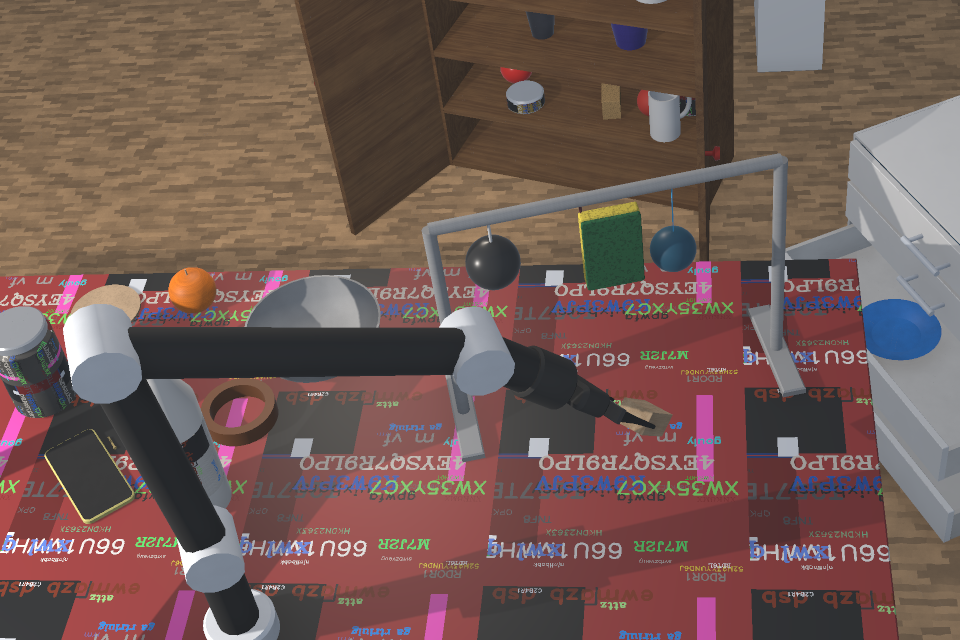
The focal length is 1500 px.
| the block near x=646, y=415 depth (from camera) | 1.70 m. |
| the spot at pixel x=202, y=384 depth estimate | 2.08 m. |
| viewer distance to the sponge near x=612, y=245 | 1.78 m. |
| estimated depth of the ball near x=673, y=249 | 1.80 m. |
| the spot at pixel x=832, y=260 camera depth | 2.10 m. |
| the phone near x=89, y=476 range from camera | 1.97 m. |
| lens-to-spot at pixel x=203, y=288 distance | 2.15 m. |
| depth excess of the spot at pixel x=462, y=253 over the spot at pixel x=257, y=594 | 1.50 m. |
